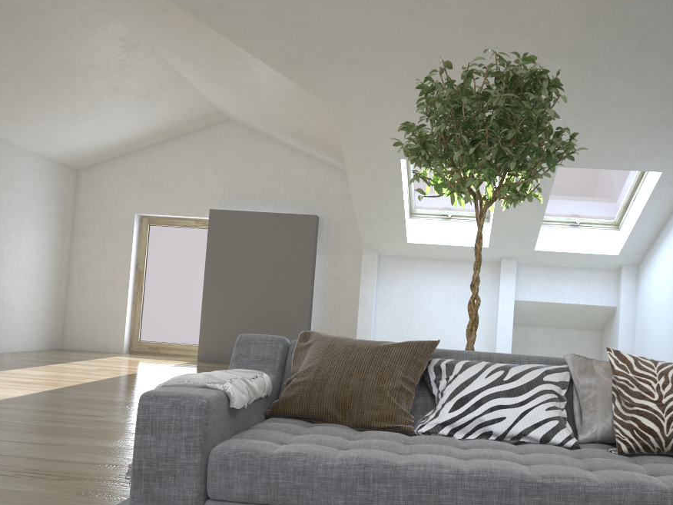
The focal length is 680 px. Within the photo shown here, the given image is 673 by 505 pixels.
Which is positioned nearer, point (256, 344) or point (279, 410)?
point (279, 410)

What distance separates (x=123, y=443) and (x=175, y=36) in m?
4.44

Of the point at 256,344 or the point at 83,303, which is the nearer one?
the point at 256,344

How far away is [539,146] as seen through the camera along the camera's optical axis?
115 inches

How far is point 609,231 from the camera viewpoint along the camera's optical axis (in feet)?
27.6

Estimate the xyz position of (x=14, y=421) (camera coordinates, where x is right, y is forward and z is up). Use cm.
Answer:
(-198, 436, -105)

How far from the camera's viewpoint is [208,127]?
35.5 feet

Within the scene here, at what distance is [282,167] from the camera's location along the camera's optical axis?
34.6ft

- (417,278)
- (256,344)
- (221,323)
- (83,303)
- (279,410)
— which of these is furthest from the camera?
(83,303)

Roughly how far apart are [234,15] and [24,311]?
6.08 metres

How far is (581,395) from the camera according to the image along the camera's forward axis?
7.61 ft

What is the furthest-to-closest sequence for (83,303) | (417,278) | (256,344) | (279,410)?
(83,303)
(417,278)
(256,344)
(279,410)

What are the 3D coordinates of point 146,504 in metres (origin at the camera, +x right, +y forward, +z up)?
(-0.52, 1.87, -0.69)

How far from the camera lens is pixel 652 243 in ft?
26.3

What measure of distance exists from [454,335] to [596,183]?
2710mm

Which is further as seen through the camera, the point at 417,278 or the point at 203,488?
the point at 417,278

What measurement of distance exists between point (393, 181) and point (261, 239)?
3126mm

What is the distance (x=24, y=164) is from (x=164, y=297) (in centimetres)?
266

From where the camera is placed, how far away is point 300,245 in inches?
396

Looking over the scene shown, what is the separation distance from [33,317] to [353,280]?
4591 millimetres

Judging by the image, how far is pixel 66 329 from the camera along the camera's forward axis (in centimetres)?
1086

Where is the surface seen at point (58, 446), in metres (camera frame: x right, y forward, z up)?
(-1.46, 3.68, -1.02)

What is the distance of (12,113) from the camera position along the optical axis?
875cm
